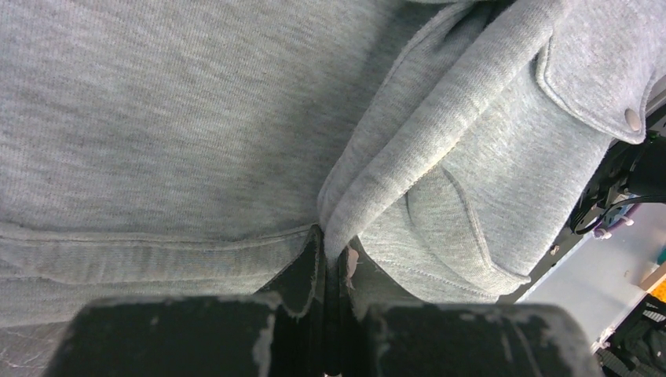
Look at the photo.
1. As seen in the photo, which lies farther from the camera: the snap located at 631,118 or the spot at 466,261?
The snap located at 631,118
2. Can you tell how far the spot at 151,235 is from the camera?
12.5 centimeters
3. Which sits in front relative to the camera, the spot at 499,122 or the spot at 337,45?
The spot at 337,45
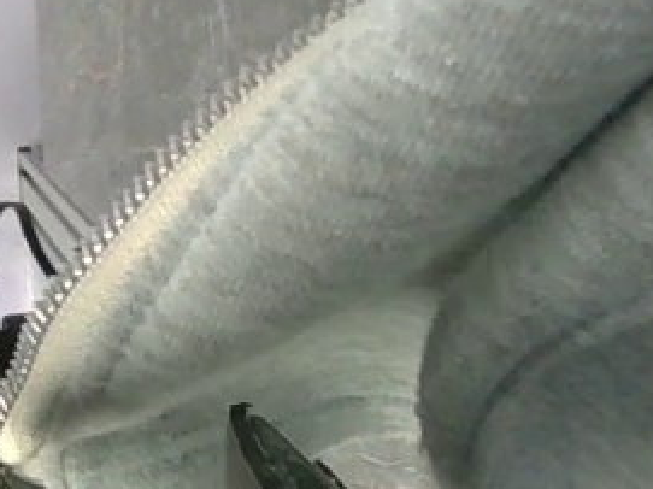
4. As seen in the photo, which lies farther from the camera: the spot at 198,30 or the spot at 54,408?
The spot at 198,30
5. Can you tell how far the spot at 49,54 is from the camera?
66.2 centimeters
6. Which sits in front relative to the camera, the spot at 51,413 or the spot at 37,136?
The spot at 51,413
